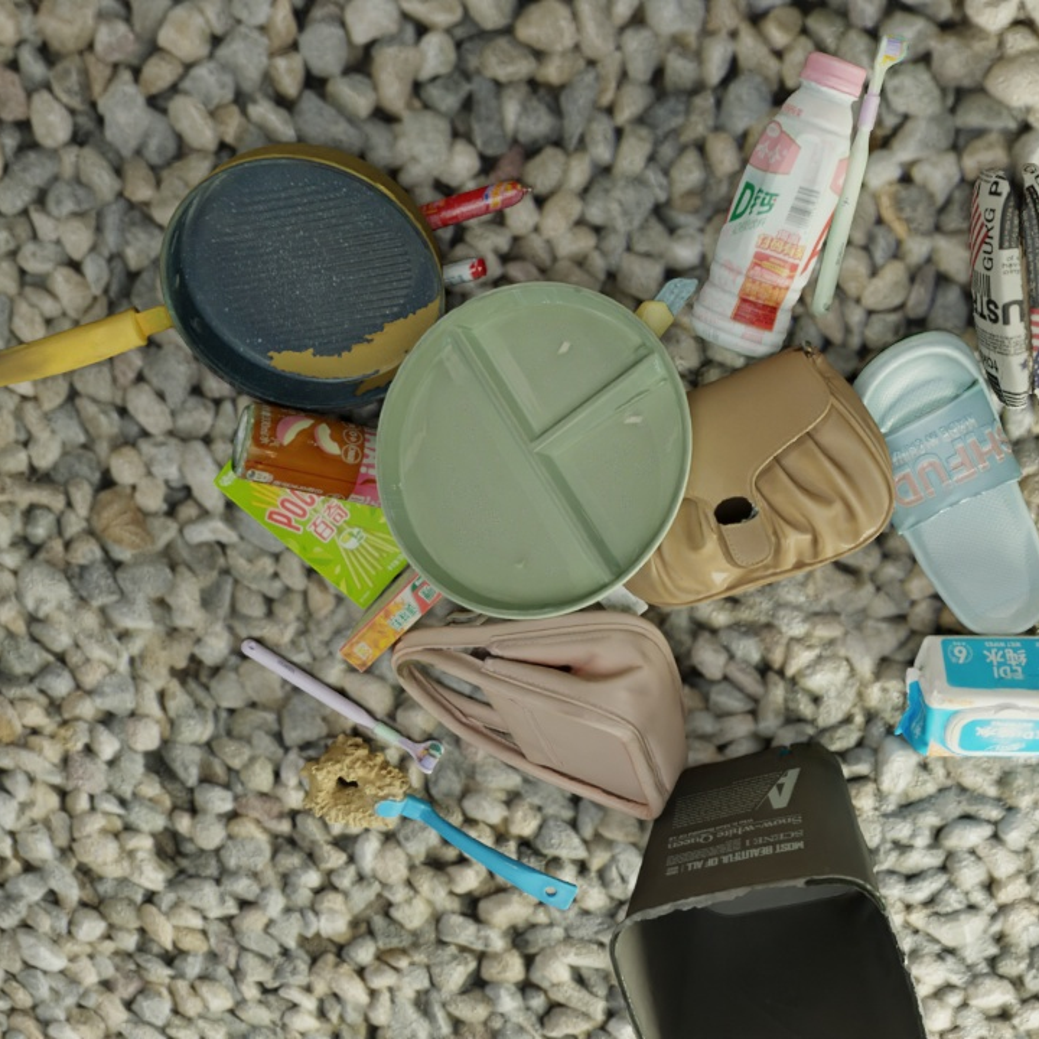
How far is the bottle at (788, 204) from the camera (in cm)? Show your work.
Edges: (839, 57), (728, 351)
Actual size across the view: about 21.1 cm
Size in the image = sqrt((839 - 728)^2 + (351 - 57)^2) = 314 px
Focal length: about 1320 px
Depth = focal length * actual size / size in the image = 1320 * 21.1 / 314 = 88.7 cm
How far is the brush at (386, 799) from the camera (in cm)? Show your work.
Edges: (329, 745), (567, 909)
Actual size across the view: about 24.3 cm
Size in the image = sqrt((567 - 329)^2 + (909 - 745)^2) = 289 px
Depth = focal length * actual size / size in the image = 1320 * 24.3 / 289 = 111.0 cm
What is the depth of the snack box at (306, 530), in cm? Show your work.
Edges: (225, 464), (380, 593)
Actual size across the view: about 15.7 cm
Size in the image = sqrt((380 - 225)^2 + (593 - 464)^2) = 202 px
Depth = focal length * actual size / size in the image = 1320 * 15.7 / 202 = 102.6 cm
